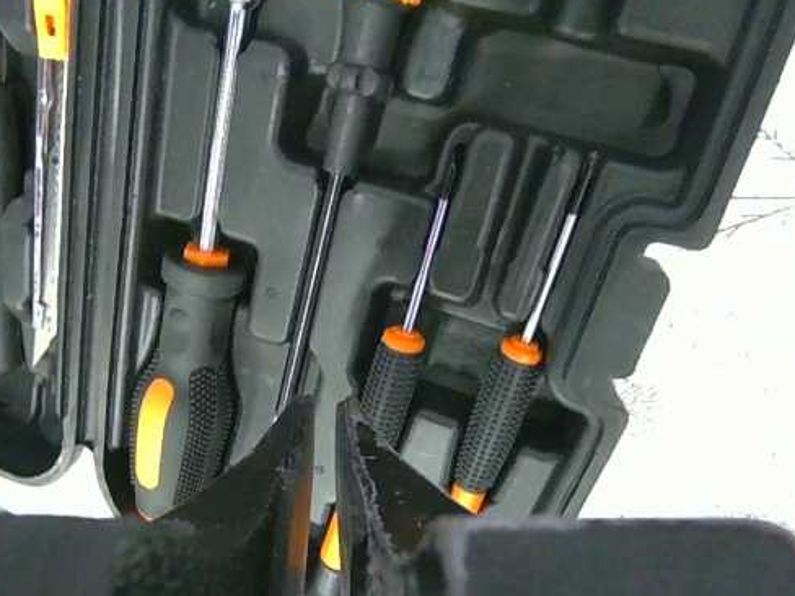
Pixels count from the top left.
Q: If the gripper drifted off the thin screwdriver at (510, 380) and ended up over the thin metal shaft at (326, 225), which way did it drift, left or right?
[a] right
[b] left
A: b
Q: Sweeping your eyes across the image from left to right, which do you reach first, the thin metal shaft at (326, 225) or the thin screwdriver at (510, 380)?
[a] the thin screwdriver
[b] the thin metal shaft
A: b
